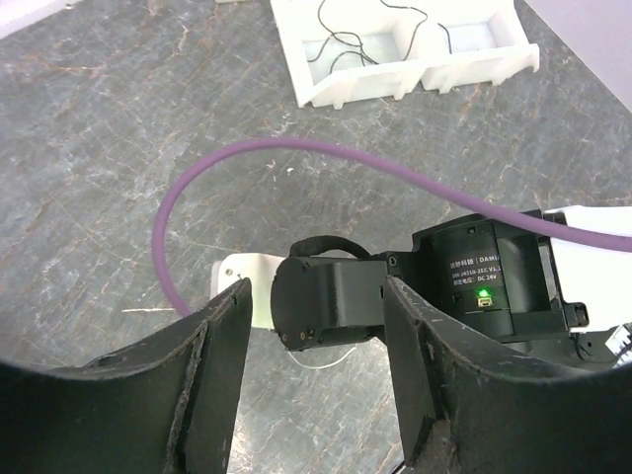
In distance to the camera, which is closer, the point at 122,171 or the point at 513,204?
the point at 122,171

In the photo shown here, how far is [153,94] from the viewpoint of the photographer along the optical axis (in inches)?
19.27

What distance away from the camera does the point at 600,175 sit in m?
0.572

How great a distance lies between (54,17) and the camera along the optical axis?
0.492 metres

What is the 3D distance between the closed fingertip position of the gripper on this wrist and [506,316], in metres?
0.109

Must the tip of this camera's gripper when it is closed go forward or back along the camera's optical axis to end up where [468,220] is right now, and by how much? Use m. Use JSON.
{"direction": "forward", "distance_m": 0.067}

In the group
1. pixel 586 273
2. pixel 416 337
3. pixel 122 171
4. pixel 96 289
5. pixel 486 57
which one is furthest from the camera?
pixel 486 57

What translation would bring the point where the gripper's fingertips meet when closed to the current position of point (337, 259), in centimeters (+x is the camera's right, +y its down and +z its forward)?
(1.1, -0.7, 7.9)

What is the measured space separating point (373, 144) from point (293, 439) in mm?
376

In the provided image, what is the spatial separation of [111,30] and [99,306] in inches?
14.06

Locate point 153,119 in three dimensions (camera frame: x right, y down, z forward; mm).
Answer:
(-211, -148, 482)

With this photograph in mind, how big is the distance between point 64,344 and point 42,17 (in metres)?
0.411

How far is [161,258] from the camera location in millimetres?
445

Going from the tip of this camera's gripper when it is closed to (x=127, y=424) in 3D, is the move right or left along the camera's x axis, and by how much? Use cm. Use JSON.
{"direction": "left", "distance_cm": 2.5}

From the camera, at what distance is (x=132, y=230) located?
448 millimetres

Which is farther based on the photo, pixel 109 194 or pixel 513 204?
pixel 513 204

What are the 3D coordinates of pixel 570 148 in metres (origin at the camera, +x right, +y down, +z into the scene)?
(0.371, -0.134, 0.574)

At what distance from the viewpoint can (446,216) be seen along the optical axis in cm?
51.5

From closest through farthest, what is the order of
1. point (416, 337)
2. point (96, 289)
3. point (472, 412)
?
point (472, 412)
point (416, 337)
point (96, 289)

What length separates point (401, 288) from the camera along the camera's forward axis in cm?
13.2

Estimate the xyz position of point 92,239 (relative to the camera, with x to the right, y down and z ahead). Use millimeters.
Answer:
(-262, 2, 438)

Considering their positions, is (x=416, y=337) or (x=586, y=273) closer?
(x=416, y=337)

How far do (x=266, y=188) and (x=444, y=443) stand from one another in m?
0.431

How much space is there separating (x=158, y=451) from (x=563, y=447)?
0.062 meters

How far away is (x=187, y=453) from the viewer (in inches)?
3.04

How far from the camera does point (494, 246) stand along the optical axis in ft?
0.671

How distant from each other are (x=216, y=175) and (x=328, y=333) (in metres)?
0.323
